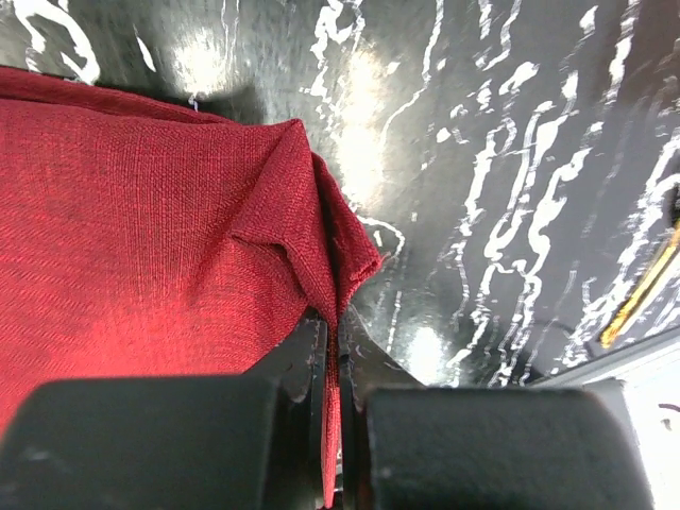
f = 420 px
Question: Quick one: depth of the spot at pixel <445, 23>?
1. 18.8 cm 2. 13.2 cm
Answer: 1. 18.8 cm

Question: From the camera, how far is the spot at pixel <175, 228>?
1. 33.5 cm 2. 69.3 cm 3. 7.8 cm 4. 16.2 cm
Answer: 4. 16.2 cm

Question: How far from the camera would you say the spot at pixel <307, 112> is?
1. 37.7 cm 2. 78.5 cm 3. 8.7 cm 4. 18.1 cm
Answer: 4. 18.1 cm

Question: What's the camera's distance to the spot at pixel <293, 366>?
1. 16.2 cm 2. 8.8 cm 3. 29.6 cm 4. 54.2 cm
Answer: 2. 8.8 cm

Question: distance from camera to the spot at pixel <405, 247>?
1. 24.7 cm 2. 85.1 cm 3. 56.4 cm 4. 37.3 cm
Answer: 1. 24.7 cm

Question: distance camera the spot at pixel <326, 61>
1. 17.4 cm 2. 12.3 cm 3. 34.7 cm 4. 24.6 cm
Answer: 1. 17.4 cm

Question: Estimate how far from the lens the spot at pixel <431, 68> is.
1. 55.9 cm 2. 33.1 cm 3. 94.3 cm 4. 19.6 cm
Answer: 4. 19.6 cm

